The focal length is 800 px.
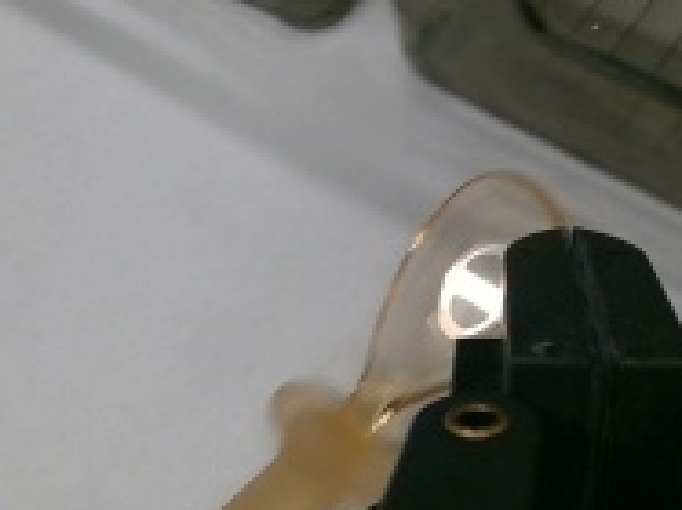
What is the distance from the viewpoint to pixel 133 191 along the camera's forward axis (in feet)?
0.57

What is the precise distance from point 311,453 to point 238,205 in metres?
0.06

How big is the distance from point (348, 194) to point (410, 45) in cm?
3.4

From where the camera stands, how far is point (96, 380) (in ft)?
0.51

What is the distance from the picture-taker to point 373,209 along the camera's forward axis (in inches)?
6.24

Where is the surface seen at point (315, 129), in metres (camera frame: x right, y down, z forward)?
(-0.005, -0.027, 0.171)

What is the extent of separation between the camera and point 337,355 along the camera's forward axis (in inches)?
5.73

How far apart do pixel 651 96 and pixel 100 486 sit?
0.11 metres

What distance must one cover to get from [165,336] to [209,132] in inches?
1.83

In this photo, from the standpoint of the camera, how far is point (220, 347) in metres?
0.15

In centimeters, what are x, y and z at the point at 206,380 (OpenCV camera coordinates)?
(-2.3, 2.2, 15.0)

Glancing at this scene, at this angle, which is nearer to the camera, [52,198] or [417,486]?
[417,486]

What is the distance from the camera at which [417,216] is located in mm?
155

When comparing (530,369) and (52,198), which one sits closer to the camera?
(530,369)

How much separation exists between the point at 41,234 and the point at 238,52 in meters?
0.06

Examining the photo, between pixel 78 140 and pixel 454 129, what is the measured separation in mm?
82

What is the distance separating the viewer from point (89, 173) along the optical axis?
0.587 feet

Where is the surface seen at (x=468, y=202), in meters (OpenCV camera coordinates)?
(0.025, -0.010, 0.154)

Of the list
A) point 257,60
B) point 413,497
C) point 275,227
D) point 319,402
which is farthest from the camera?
point 257,60

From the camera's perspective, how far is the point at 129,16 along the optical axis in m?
0.20

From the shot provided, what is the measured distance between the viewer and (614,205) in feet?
0.48

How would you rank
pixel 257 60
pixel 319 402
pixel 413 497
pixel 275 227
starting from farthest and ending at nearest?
pixel 257 60, pixel 275 227, pixel 319 402, pixel 413 497

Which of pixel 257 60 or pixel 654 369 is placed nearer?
pixel 654 369
